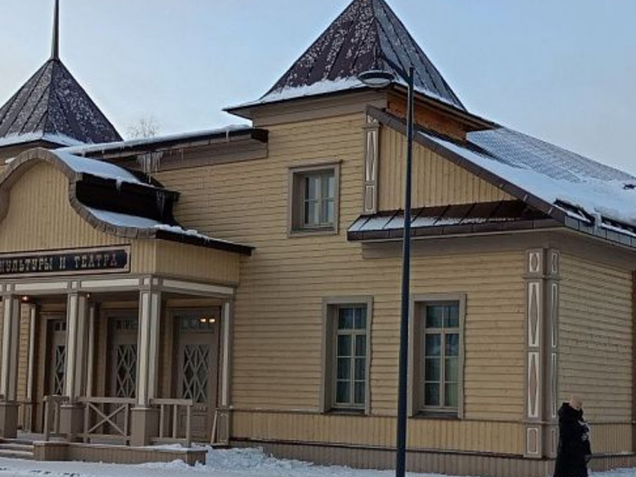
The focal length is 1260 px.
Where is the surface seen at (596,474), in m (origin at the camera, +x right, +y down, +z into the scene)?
(4.69, 3.97, 21.41)

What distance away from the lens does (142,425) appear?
22.1 metres

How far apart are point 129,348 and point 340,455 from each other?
5.84 m

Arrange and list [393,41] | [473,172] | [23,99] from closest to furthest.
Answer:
[473,172], [393,41], [23,99]

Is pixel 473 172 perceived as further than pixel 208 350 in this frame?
No

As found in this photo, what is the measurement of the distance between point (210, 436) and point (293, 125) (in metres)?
6.28

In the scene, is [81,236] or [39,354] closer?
[81,236]

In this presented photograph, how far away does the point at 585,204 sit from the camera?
2126 cm

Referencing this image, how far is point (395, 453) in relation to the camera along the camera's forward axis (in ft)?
72.8

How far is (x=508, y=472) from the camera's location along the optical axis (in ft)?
68.1

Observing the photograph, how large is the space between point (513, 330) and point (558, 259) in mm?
1392

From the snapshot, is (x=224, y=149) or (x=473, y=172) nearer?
(x=473, y=172)

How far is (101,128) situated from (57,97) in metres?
1.32

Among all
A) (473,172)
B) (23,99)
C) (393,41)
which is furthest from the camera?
(23,99)

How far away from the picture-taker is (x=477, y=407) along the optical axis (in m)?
21.3

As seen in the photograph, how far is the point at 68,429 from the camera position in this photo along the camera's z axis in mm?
23151

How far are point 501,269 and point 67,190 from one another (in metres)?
8.32

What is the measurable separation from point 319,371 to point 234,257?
9.55 feet

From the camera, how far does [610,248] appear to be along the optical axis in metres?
22.4

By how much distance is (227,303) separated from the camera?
24.5 m

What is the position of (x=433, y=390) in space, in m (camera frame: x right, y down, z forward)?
(2.03, 2.66, 22.20)

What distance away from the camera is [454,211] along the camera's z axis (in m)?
21.5

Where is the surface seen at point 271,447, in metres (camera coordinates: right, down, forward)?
(-0.88, 3.91, 23.68)
